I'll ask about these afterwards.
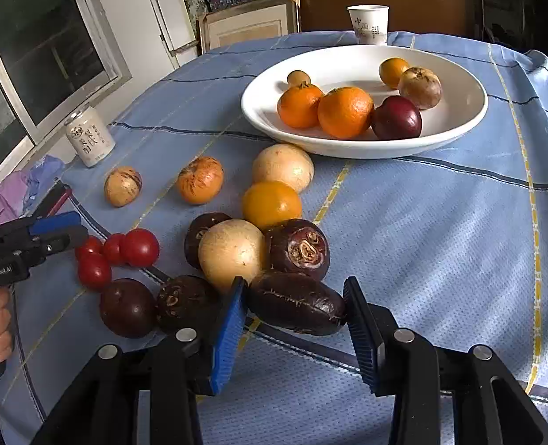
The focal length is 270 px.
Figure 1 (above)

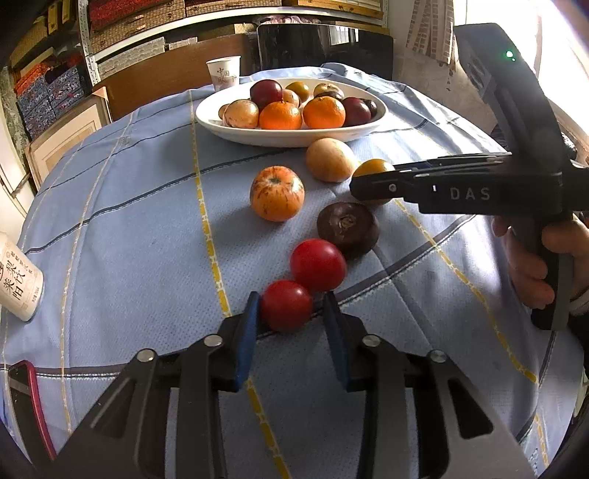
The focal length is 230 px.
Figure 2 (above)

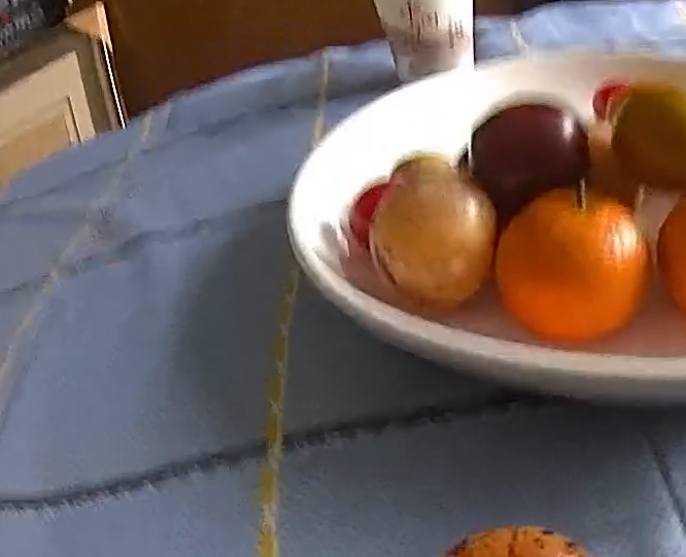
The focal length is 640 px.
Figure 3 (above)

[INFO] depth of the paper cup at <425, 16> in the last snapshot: 40.0cm
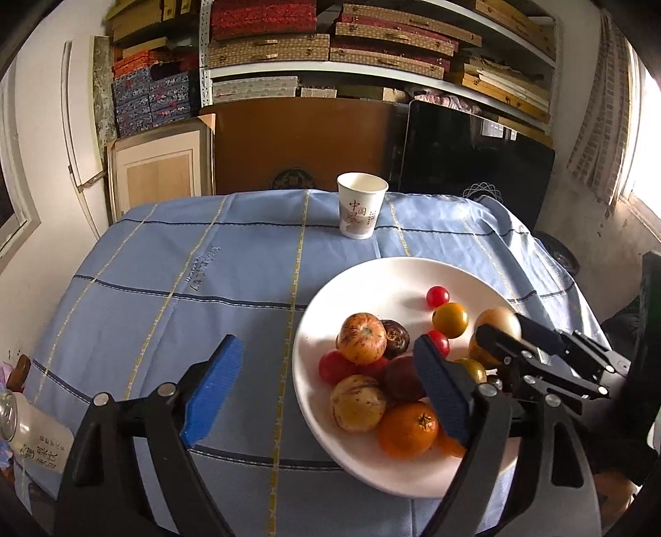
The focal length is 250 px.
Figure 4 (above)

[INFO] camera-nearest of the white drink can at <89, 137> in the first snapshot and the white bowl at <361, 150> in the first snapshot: The white bowl
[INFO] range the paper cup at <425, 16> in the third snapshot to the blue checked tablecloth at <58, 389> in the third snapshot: 31.1cm
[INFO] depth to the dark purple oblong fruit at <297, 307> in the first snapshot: 9.7cm
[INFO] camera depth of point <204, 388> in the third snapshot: 22.6cm
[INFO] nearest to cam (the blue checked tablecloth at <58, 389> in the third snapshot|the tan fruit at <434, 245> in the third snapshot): The tan fruit
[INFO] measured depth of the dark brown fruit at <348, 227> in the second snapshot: 14.1cm
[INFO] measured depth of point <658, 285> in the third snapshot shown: 18.1cm
